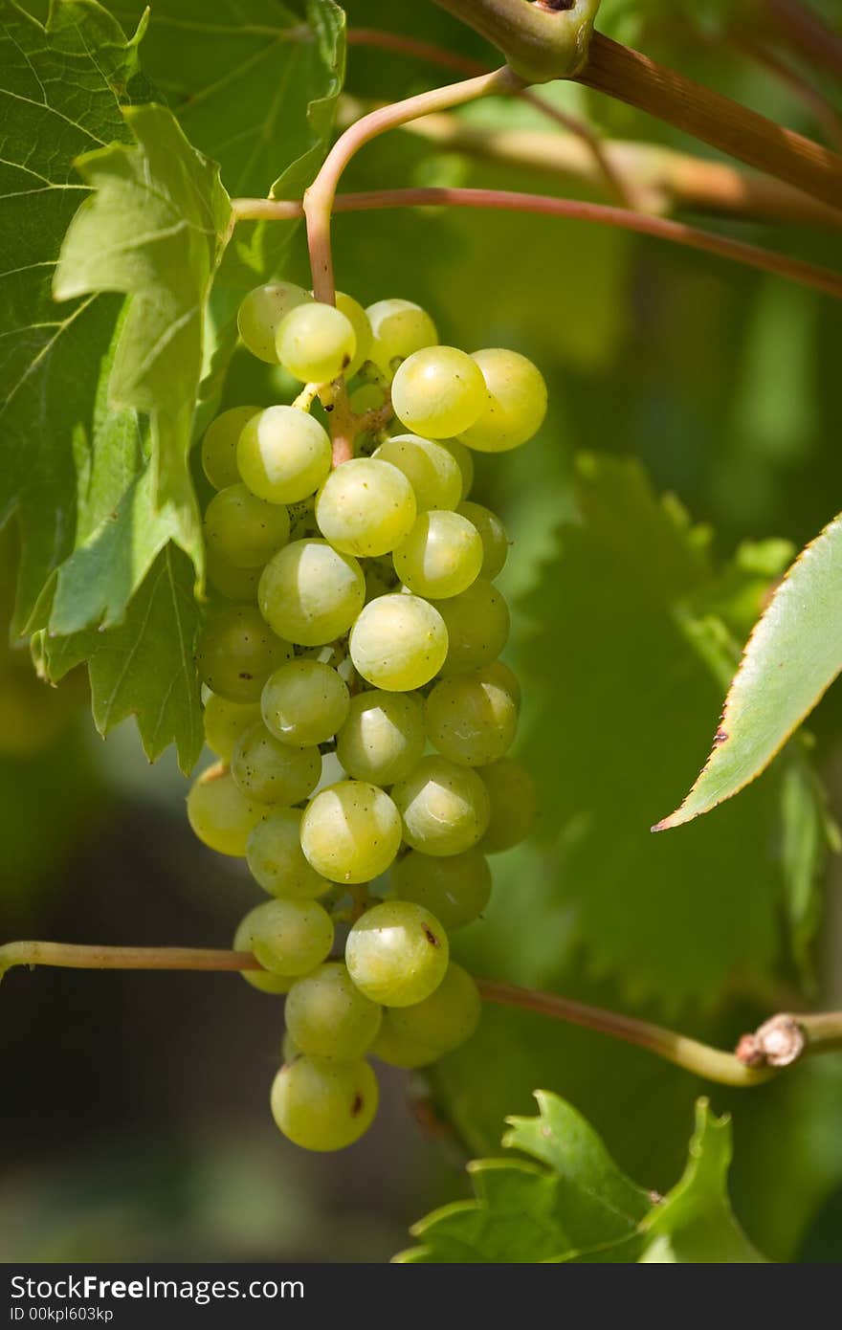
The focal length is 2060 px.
| the bunch of green grapes actual length (inches) | 6 |
| the bunch of green grapes breadth (inches) | 2 |
| the bunch of green grapes depth from viewpoint (inches) | 14 |
